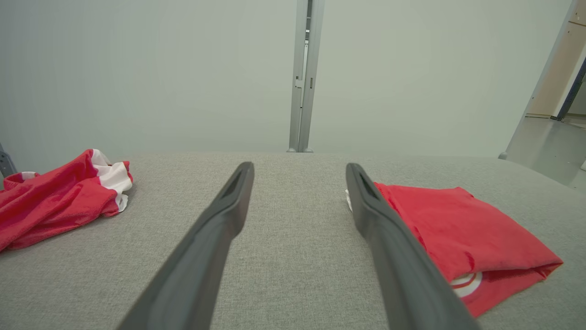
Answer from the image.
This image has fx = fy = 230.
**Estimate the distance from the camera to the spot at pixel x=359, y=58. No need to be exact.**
75 centimeters.

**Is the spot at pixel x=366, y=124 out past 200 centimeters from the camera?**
No.

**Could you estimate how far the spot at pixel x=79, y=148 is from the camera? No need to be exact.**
75 centimeters.

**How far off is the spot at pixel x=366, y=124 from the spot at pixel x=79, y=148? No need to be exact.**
104 centimeters.

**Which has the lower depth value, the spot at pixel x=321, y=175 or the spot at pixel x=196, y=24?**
The spot at pixel x=321, y=175.

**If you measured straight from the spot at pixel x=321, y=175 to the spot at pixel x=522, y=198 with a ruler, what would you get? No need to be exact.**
38 centimeters.

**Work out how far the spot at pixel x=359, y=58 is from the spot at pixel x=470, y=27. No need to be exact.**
41 centimeters.

